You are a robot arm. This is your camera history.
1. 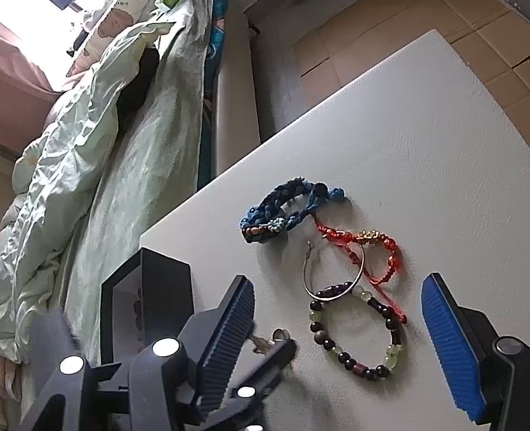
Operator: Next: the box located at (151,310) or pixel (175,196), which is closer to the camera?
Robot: the box located at (151,310)
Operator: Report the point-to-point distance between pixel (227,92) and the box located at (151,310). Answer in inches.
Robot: My estimate is 30.8in.
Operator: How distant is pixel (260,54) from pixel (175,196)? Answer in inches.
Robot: Around 42.4in.
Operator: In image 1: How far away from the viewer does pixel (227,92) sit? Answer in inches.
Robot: It's 37.2in away.
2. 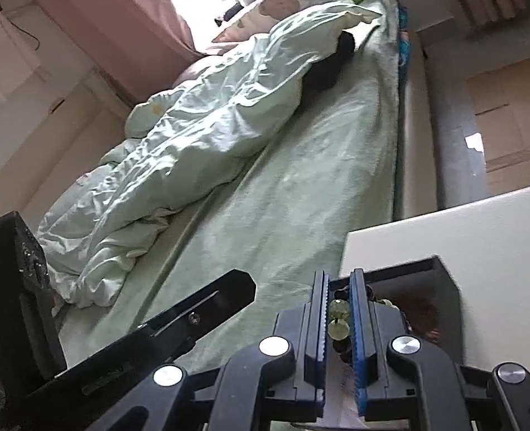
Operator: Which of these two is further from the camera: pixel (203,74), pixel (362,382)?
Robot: Looks like pixel (203,74).
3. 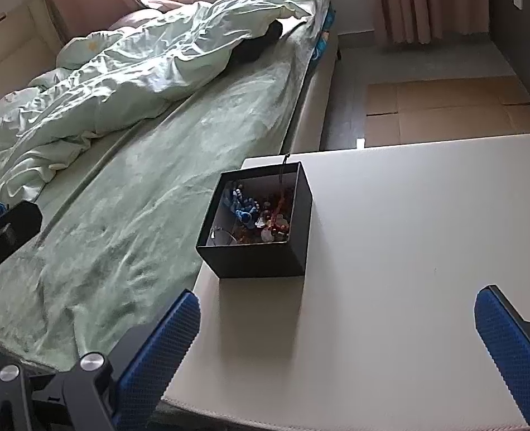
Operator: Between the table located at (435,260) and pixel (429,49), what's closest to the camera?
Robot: The table located at (435,260), by the look of it.
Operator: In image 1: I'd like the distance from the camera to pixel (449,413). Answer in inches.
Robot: 5.7in, roughly.
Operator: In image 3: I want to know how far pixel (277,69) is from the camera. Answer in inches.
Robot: Somewhere near 31.1in.
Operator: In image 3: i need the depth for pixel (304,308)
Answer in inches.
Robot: It's about 13.3in away.
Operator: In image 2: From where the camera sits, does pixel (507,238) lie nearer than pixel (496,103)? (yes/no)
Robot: Yes.
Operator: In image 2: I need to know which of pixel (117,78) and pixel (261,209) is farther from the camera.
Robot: Looks like pixel (117,78).
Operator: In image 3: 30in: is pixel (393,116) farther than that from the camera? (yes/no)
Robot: Yes.
